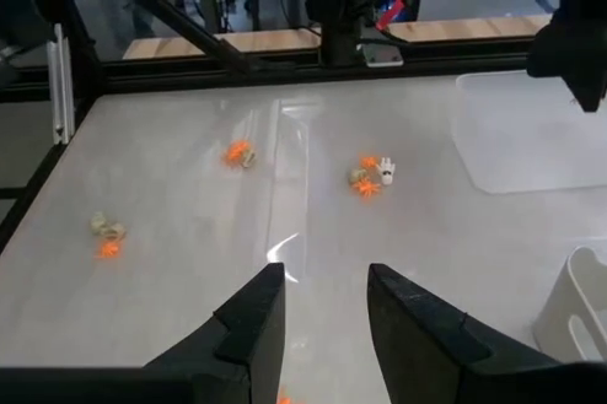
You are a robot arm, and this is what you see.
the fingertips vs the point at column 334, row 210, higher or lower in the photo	lower
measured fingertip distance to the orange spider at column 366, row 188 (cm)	31.3
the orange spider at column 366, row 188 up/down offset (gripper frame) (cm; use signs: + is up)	-5.9
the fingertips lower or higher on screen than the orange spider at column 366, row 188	lower
